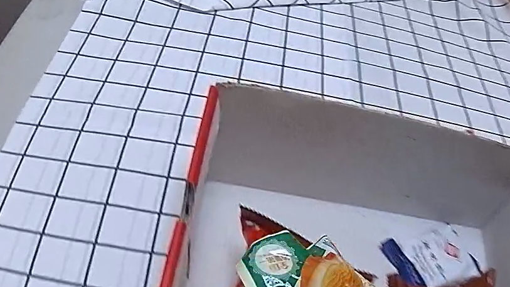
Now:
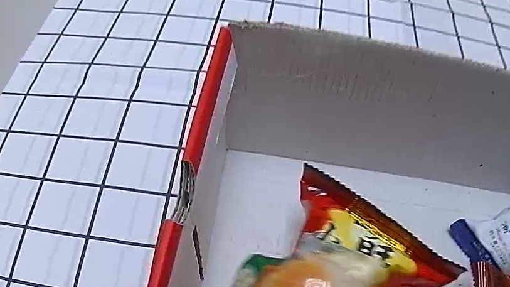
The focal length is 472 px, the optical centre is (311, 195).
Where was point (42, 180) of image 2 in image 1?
[55, 197]
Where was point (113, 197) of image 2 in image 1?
[115, 213]
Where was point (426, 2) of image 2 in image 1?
[373, 61]
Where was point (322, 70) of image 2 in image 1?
[283, 121]
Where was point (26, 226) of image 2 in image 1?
[42, 233]
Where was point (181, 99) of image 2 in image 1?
[169, 138]
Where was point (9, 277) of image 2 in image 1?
[29, 272]
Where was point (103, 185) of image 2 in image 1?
[107, 203]
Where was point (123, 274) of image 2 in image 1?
[125, 272]
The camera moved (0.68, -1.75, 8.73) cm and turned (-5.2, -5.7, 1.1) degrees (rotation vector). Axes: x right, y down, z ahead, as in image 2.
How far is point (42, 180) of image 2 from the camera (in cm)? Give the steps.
Match in image 1: (55, 197)
Lens distortion: too large to triangulate
Estimated depth: about 29.1 cm
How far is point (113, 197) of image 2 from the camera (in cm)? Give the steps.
Match in image 1: (115, 213)
Lens distortion: too large to triangulate
Estimated depth: about 29.4 cm
